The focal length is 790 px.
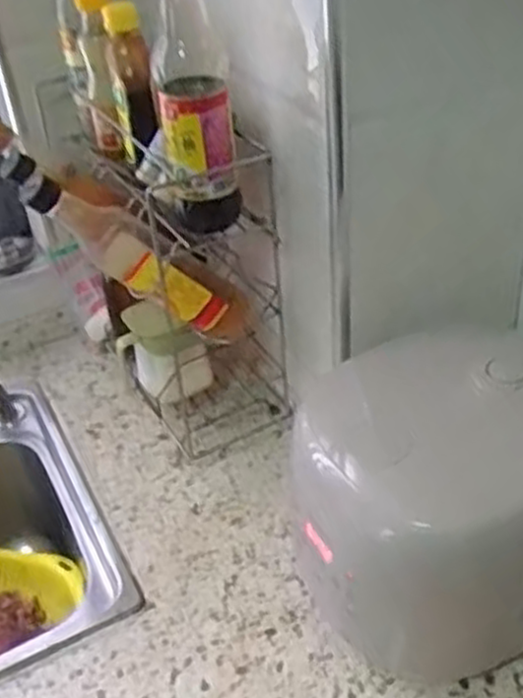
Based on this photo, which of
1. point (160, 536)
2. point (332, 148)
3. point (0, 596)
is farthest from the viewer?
point (0, 596)

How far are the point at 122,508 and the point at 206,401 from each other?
0.523ft

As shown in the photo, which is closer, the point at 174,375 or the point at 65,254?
the point at 174,375

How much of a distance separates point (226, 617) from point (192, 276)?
0.321 metres

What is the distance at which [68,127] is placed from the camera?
100.9 centimetres

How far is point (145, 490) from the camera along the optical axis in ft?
2.862

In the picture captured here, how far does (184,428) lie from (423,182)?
38.7 cm

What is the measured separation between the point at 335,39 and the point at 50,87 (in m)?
0.455

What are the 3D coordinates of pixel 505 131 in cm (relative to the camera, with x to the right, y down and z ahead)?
(23.8, -21.2, 75.2)

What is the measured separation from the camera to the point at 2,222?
3.590ft

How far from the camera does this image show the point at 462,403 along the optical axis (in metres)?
0.658

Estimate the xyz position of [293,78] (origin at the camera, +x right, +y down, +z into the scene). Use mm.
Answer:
(35, -303, 873)

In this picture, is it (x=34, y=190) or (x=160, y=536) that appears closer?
(x=34, y=190)

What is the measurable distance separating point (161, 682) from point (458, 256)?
20.48 inches

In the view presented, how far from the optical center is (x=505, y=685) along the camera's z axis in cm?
66.6

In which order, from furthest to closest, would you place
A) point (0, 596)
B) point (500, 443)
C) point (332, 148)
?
point (0, 596), point (332, 148), point (500, 443)

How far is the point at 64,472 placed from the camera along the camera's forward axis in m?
0.927

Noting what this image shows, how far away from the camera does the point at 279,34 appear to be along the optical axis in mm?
811

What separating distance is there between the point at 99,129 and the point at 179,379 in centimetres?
29.4

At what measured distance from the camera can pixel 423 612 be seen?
0.624 m

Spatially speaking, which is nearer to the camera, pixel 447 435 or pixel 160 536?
pixel 447 435

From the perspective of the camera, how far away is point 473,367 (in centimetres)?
66.5

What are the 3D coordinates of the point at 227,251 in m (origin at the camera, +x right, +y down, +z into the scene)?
(-0.034, -0.098, 0.790)
